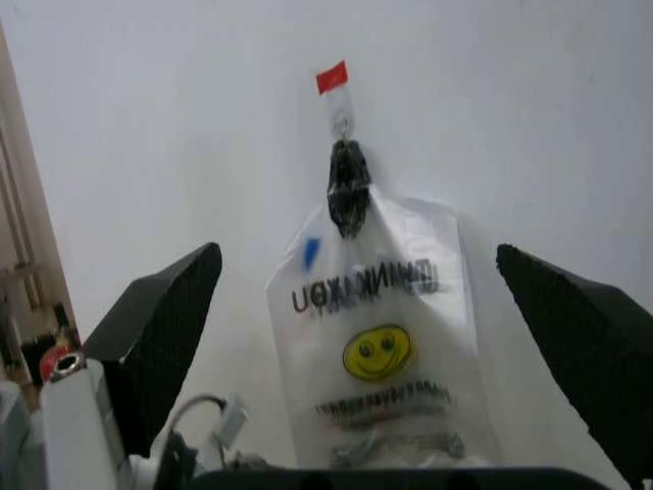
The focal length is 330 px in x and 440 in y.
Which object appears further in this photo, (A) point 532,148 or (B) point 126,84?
(B) point 126,84

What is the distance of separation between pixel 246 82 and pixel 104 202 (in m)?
0.423

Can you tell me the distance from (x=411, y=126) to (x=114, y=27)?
0.622m

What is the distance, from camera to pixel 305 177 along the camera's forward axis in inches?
22.09

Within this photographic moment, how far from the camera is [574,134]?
1.376ft

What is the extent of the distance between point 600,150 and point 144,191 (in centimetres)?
78.2

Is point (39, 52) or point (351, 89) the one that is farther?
point (39, 52)

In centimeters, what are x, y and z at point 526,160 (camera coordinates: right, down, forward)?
(27.6, -8.6, 44.2)

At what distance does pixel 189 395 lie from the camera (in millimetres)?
728

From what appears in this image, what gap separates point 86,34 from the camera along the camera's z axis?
0.707m

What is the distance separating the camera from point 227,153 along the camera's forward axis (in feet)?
2.010

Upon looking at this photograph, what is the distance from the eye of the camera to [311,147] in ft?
1.807

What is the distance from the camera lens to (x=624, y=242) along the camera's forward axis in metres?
0.414

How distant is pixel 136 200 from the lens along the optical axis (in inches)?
28.00

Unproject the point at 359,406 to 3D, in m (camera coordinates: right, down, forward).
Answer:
(0.059, 0.190, 0.523)

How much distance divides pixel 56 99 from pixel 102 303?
37.1 centimetres

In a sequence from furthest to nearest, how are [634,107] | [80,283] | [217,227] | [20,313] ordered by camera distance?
[20,313] > [80,283] > [217,227] > [634,107]

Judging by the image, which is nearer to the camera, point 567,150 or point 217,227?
point 567,150

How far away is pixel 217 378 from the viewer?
2.264 ft

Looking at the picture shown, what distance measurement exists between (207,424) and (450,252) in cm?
57.6

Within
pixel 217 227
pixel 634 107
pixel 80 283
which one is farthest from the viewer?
pixel 80 283

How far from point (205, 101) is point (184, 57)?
0.250ft

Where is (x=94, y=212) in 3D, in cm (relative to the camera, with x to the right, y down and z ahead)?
(-52.9, -5.8, 76.6)
